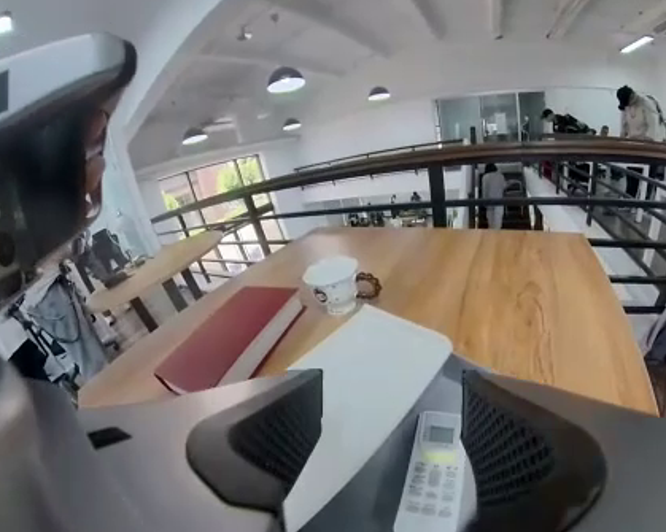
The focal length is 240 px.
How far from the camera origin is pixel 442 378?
0.884ft

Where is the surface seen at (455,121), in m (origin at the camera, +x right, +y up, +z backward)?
(2.823, 3.566, -4.766)

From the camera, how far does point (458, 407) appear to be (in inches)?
9.19

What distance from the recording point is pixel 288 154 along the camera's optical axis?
682.2 cm

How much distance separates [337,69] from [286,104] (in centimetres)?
152.8

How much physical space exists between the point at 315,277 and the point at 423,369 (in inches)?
10.80

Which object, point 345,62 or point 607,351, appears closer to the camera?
point 607,351

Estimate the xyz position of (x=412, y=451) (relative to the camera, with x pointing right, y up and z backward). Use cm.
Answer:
(6.7, -18.2, -19.3)

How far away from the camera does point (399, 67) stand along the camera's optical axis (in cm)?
433.6

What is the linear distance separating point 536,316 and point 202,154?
646.5cm

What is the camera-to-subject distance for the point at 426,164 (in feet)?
2.88

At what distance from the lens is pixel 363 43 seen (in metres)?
3.62

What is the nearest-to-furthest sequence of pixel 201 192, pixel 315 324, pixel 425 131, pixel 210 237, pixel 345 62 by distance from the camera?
pixel 315 324 → pixel 210 237 → pixel 345 62 → pixel 425 131 → pixel 201 192

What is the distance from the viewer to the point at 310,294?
578mm

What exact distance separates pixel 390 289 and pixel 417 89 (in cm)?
602.0

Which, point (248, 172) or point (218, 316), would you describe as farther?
point (248, 172)

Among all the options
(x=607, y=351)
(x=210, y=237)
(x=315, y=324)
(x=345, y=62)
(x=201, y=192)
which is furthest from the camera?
(x=201, y=192)

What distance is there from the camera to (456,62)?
12.416 feet

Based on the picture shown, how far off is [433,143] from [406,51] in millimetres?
2264

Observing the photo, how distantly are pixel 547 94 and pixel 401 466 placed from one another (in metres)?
6.42

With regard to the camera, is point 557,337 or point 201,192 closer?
point 557,337

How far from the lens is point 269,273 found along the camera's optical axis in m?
0.76

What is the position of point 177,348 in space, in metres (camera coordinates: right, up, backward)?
(-0.303, -0.156, -0.435)
